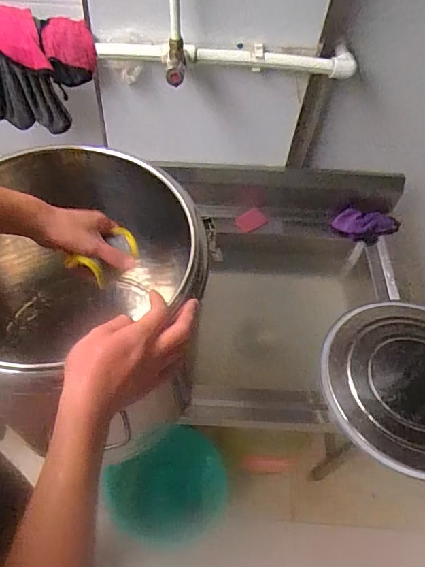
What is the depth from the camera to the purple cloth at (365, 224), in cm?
113.7
